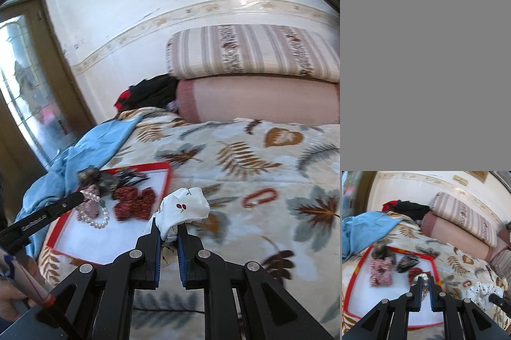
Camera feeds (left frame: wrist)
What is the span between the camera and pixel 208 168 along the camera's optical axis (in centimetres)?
37.5

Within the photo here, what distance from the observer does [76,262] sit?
24.5cm

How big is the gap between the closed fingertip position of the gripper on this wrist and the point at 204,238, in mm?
147

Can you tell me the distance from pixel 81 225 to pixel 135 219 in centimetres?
14.5

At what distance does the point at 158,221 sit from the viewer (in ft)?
0.33

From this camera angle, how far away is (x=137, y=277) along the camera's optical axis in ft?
0.20

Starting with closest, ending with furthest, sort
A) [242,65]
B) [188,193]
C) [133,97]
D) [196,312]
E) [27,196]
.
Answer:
1. [188,193]
2. [196,312]
3. [242,65]
4. [27,196]
5. [133,97]

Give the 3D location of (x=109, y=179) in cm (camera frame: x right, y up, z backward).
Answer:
(-15.7, -2.3, -40.1)

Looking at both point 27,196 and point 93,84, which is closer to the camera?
point 27,196

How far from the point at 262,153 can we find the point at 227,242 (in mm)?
254

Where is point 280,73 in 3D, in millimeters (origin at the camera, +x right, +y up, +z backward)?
(386, 343, -383)

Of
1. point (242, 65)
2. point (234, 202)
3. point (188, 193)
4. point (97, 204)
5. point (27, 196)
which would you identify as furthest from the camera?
point (27, 196)

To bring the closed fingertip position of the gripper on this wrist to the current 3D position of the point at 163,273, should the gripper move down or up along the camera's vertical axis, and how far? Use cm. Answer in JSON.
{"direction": "down", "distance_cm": 11.1}

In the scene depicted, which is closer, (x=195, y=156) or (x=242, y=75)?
(x=195, y=156)

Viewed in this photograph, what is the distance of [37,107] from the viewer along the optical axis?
0.79 metres

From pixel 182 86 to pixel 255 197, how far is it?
57.2 cm

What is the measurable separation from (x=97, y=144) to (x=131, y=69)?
0.60 m

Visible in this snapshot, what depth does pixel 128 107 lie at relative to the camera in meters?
0.85

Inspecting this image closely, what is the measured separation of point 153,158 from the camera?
47.7 centimetres

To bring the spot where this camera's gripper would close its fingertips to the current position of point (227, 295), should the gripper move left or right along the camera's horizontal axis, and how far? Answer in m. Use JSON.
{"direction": "right", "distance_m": 0.025}

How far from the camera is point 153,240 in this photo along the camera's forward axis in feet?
0.29

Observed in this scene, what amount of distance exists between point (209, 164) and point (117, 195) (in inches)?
8.87

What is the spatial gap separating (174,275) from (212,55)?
0.65 meters

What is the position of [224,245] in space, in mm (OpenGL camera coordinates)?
(86, -117, -222)

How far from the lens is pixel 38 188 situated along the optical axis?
478 millimetres

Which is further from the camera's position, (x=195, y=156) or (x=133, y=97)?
(x=133, y=97)

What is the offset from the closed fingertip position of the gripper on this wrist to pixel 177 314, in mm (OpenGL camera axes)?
(15, -148, -24)
